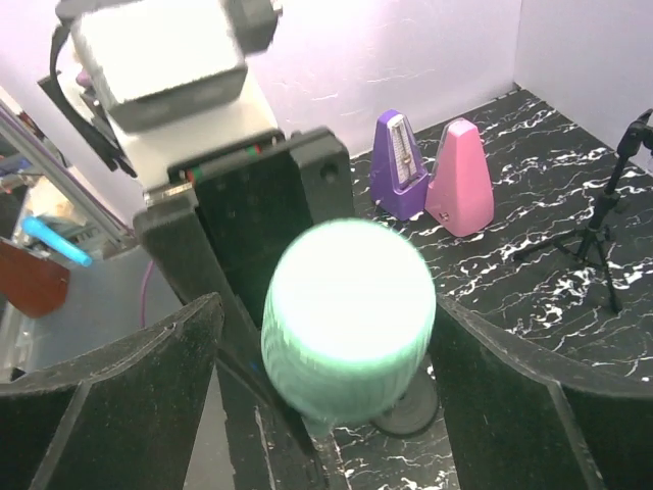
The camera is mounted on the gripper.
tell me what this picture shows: a gripper's dark fingers are around a pale green rounded object over a black marbled table, with a purple and a pink metronome and a small black tripod further back.
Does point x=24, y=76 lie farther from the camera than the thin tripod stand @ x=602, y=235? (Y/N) Y
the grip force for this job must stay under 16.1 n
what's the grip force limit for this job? 16.1 n
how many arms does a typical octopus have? eight
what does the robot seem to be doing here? gripping or moving a pale green object
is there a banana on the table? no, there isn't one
